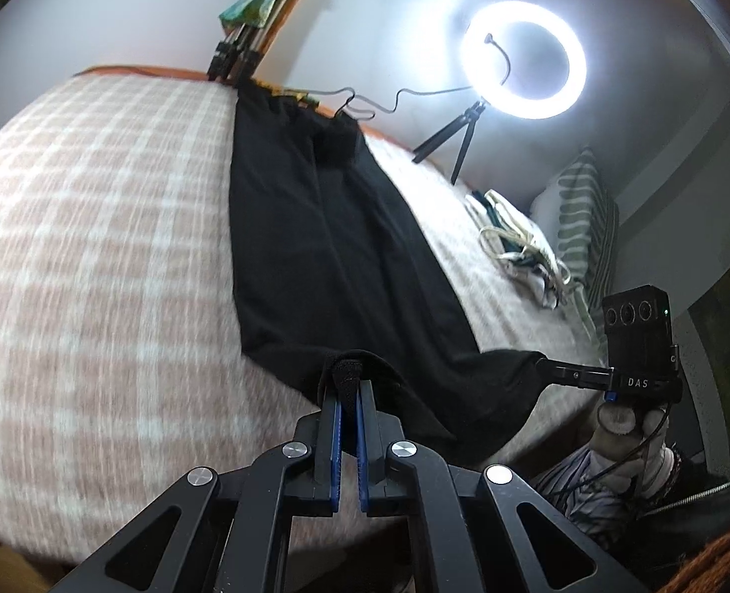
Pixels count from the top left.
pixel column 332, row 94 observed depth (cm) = 49
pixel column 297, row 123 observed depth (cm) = 34
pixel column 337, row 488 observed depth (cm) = 6
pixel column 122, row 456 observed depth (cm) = 9
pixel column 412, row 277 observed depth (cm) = 25
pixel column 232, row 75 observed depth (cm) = 36
